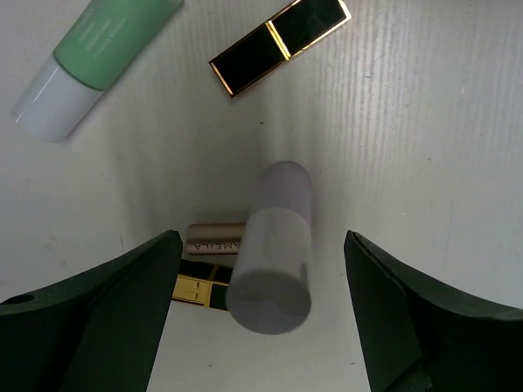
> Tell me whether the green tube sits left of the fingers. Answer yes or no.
yes
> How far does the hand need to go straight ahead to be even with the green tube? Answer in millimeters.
approx. 98mm
